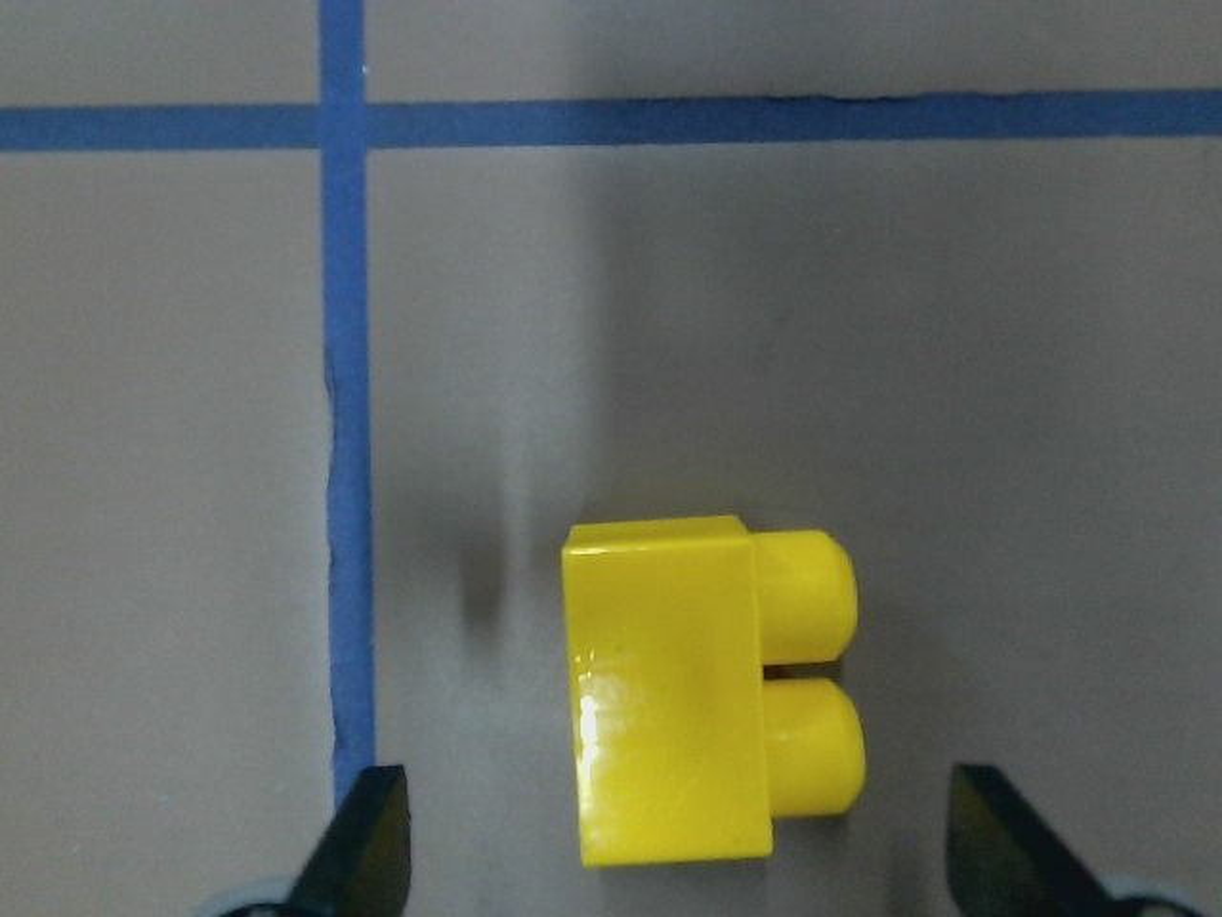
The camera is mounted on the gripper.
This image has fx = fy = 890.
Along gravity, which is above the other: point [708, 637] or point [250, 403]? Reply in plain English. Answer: It's point [708, 637].
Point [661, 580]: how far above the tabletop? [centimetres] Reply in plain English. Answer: It's 3.0 cm up.
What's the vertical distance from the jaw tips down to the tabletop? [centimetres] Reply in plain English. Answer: The tips are 4.1 cm up.
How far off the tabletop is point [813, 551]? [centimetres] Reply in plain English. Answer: Its height is 2.1 cm.
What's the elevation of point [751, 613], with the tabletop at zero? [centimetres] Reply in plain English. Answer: Its height is 3.0 cm.
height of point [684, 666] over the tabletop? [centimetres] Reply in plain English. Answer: Its height is 3.0 cm.
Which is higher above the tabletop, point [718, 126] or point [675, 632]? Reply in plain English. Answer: It's point [675, 632].
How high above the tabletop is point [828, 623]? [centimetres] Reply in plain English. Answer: Its height is 2.4 cm.
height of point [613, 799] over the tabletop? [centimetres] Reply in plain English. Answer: Its height is 3.1 cm.
